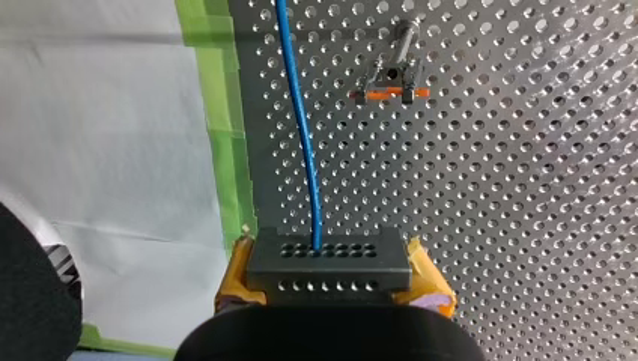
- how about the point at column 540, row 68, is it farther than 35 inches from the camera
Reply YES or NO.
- NO
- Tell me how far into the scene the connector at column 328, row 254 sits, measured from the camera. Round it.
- 5 inches
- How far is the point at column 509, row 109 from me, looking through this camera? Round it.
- 15 inches
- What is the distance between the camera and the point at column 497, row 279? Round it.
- 18 inches
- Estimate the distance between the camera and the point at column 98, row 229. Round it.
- 23 inches
